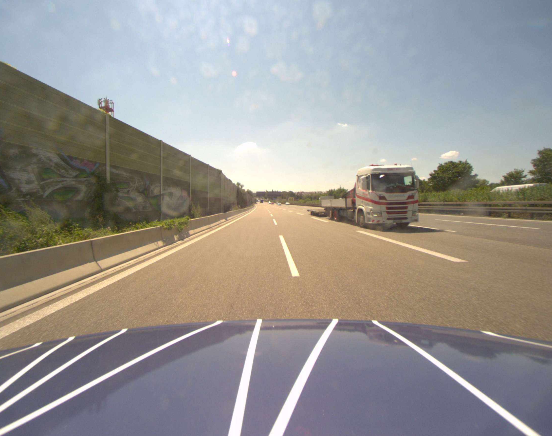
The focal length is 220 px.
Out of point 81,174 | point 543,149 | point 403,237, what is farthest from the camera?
point 543,149

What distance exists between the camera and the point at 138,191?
10.6 m

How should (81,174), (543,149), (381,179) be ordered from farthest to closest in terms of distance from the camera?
(543,149), (381,179), (81,174)

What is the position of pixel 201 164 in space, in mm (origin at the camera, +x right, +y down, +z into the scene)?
(-6461, -4610, 18585)

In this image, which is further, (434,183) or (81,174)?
(434,183)

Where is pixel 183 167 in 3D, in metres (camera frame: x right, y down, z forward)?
(-6.59, -3.55, 15.18)

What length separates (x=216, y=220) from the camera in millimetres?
18139

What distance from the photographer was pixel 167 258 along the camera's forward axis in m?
7.14

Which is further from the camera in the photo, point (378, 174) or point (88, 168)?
point (378, 174)

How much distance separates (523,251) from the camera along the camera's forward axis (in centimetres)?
731

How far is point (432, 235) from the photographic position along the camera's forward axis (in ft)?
35.9

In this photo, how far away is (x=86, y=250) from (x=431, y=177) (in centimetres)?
6126

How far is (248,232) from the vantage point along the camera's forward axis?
43.6 feet

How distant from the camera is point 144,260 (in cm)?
697

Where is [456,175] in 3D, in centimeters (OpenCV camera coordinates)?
(3846, -925, 5106)

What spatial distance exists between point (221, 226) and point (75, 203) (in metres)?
10.7

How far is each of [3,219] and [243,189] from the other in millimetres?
56029

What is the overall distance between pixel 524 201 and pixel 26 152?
1015 inches

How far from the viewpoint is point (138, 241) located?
23.4ft

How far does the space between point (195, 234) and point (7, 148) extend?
800 centimetres

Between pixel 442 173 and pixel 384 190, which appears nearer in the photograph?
pixel 384 190

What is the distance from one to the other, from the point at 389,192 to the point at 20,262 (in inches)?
623

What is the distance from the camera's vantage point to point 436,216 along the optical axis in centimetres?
2016
